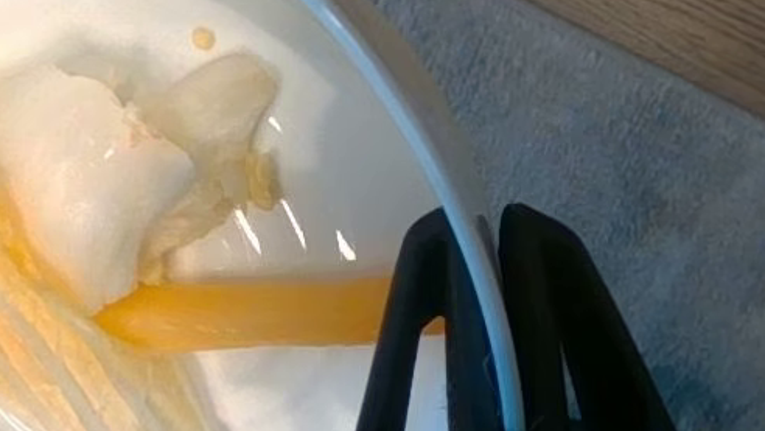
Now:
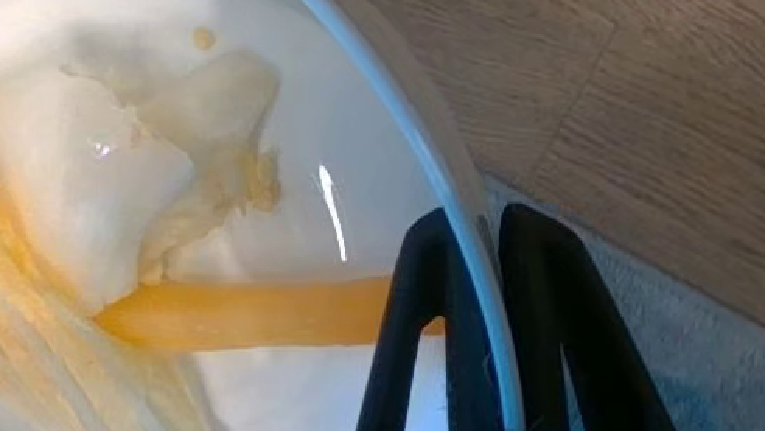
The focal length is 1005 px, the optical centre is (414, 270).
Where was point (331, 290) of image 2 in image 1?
moved
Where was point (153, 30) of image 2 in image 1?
moved
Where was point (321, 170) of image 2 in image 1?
moved
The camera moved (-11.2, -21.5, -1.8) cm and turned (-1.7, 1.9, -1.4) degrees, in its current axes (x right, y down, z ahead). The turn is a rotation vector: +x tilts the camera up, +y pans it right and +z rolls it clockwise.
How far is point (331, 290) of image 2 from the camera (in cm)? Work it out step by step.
Match in image 1: it moved, so can't triangulate
Depth ~ 13.8 cm
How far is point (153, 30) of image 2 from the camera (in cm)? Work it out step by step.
Match in image 1: it moved, so can't triangulate
Depth ~ 13.1 cm
